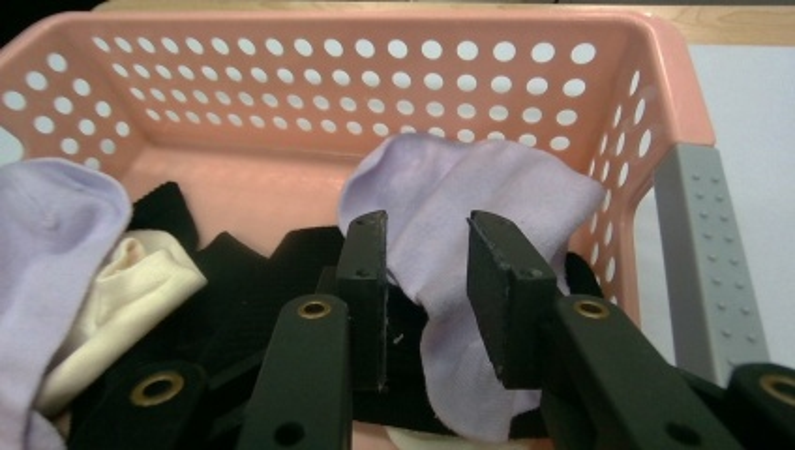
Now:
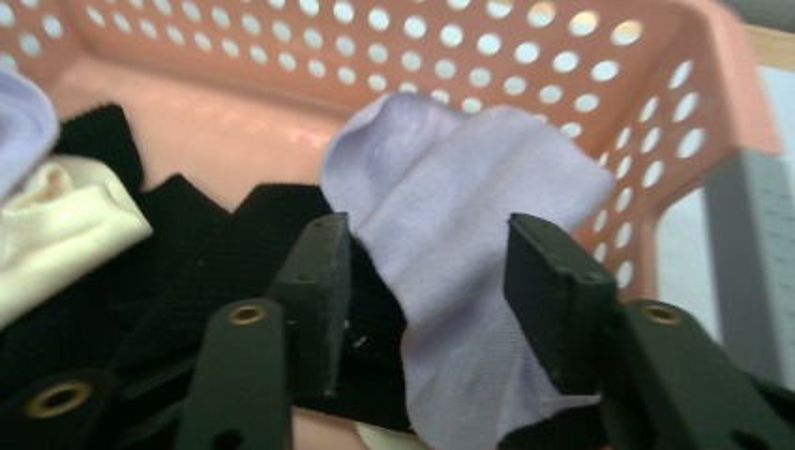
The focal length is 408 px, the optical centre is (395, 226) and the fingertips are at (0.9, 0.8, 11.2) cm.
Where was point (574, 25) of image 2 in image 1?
[535, 55]
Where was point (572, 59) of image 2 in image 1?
[542, 82]
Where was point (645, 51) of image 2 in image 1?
[604, 66]
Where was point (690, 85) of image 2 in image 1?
[641, 91]
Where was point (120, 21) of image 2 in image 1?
[171, 114]
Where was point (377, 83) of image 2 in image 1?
[381, 130]
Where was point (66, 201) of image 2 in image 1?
[141, 265]
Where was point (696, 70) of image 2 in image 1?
[643, 77]
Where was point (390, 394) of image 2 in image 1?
[410, 397]
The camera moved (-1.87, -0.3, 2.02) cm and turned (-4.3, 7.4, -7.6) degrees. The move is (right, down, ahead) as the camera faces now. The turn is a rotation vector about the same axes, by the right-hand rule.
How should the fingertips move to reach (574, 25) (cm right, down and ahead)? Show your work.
Same point in image 1: (535, 55)
Lens distortion: small
With the camera's turn undone = (535, 55) rotated by (4.3, -7.4, 7.6) degrees = (505, 42)
Shift in x = 505 - 574 = -69 px
Pixels from centre = 505 - 395 = 110 px
Depth = (focal length * move right - pixels from centre * move ahead) / shift = (408 * (-1.87) - 110 * 2.02) / (-69) = (-762.96 - 222.2) / (-69) = -985.16 / (-69) = 14.3 cm
Right of the camera = (x - centre x) * depth / focal length = (574 - 395) * 14.3 / 408 = 6.3 cm
Down from the camera = (y - centre y) * depth / focal length = (25 - 226) * 14.3 / 408 = -7.0 cm
Offset = (right, down, depth) - fingertips = (6.3, -7.0, 14.3) - (0.9, 0.8, 11.2) = (5.4, -7.8, 3.1) cm
Between the fingers? no
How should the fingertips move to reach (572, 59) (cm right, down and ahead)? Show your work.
Same point in image 1: (542, 82)
Lens distortion: small
With the camera's turn undone = (542, 82) rotated by (4.3, -7.4, 7.6) degrees = (507, 71)
Shift in x = 507 - 572 = -65 px
Pixels from centre = 507 - 395 = 112 px
Depth = (focal length * move right - pixels from centre * move ahead) / shift = (408 * (-1.87) - 112 * 2.02) / (-65) = (-762.96 - 226.24) / (-65) = -989.2 / (-65) = 15.2 cm
Right of the camera = (x - centre x) * depth / focal length = (572 - 395) * 15.2 / 408 = 6.6 cm
Down from the camera = (y - centre y) * depth / focal length = (59 - 226) * 15.2 / 408 = -6.2 cm
Offset = (right, down, depth) - fingertips = (6.6, -6.2, 15.2) - (0.9, 0.8, 11.2) = (5.7, -7.0, 4.0) cm
Between the fingers? no
